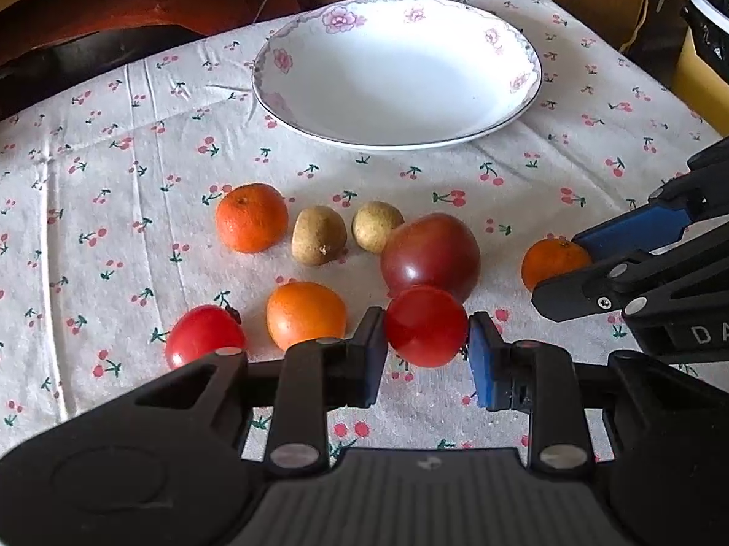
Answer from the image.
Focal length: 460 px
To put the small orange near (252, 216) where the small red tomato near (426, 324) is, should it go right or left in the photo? right
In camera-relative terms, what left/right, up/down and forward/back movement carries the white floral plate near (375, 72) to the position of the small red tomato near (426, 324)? right 36 mm / down 135 mm / back 167 mm
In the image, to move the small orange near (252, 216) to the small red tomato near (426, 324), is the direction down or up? down
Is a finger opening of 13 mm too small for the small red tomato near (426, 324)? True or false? true
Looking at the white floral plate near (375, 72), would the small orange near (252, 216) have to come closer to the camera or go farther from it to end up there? farther
